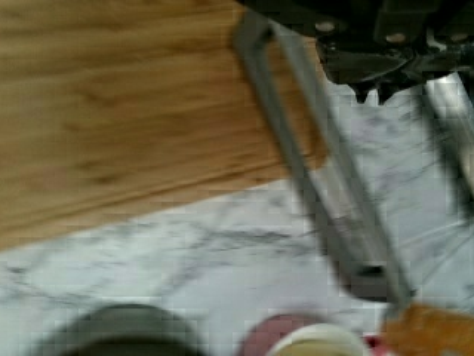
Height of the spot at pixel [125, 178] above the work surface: 16 mm.
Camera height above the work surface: 430 mm.
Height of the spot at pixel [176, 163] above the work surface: 17 mm.
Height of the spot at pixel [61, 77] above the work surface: 15 mm.
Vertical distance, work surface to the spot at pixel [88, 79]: 16 mm.
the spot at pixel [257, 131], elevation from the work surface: 18 mm.
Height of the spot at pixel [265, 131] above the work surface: 19 mm.
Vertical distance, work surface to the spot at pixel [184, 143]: 17 mm.
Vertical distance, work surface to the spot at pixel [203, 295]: 0 mm.
